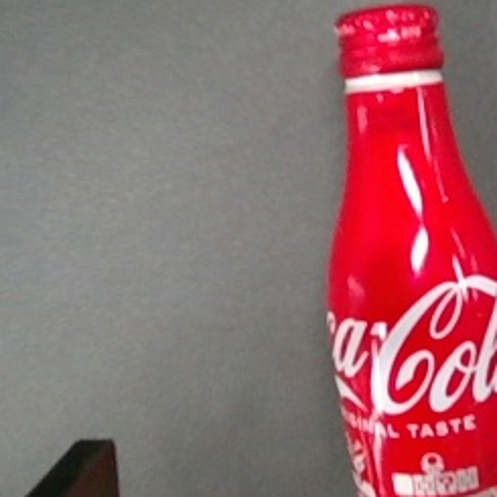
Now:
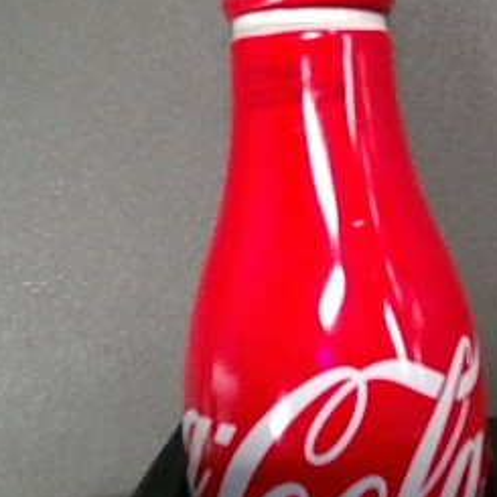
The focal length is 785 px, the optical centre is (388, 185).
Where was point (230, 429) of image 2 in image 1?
[355, 317]
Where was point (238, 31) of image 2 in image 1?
[350, 87]
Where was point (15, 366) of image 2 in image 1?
[183, 281]
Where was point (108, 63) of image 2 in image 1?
[252, 81]
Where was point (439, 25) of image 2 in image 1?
[476, 65]
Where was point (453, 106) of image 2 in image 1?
[483, 119]
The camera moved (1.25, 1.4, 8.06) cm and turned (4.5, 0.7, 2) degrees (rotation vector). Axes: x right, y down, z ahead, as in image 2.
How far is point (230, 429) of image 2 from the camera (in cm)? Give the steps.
Match in image 1: (355, 317)
Lens distortion: small
With the camera's turn undone = (355, 317) rotated by (-4.5, -0.7, -2) degrees = (351, 383)
Disparity in x = 351 - 230 = 121 px
Pixels from centre = 351 - 388 = -37 px
Depth = (focal length * move right - pixels from centre * move ahead) / disparity = (785 * 1.25 - (-37) * 8.06) / 121 = (981.25 - (-298.22)) / 121 = 1279.47 / 121 = 10.6 cm
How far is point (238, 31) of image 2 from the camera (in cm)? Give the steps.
Match in image 1: (350, 87)
Lens distortion: small
With the camera's turn undone = (350, 87) rotated by (-4.5, -0.7, -2) degrees = (338, 151)
Disparity in y = 151 - 31 = 120 px
Pixels from centre = 151 - 185 = -34 px
Depth = (focal length * move down - pixels from centre * move ahead) / disparity = (785 * 1.4 - (-34) * 8.06) / 120 = (1099 - (-274.04)) / 120 = 1373.04 / 120 = 11.4 cm
